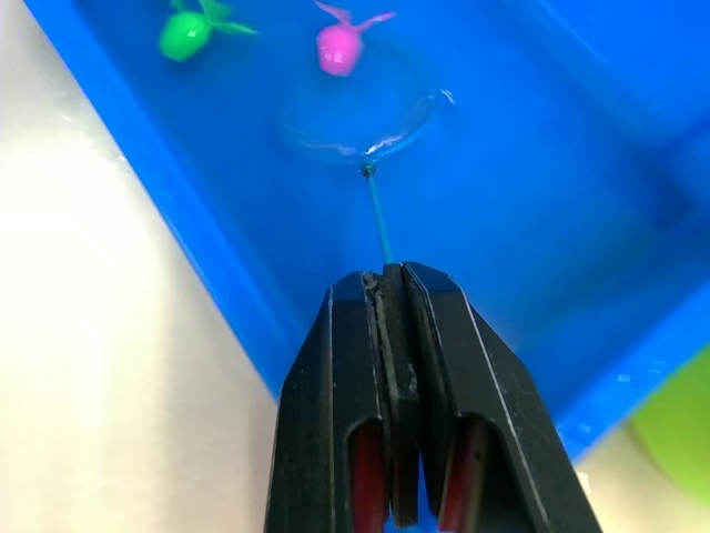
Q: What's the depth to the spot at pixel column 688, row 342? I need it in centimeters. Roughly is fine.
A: Maybe 10 cm.
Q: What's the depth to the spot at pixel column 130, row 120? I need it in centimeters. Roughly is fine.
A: Maybe 12 cm.
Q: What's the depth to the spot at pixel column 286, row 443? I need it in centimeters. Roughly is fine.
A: Maybe 6 cm.
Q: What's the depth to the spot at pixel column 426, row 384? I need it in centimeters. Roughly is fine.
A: Maybe 6 cm.
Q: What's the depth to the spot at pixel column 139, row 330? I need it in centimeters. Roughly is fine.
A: Maybe 19 cm.
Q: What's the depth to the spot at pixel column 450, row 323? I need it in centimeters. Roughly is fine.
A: Maybe 7 cm.
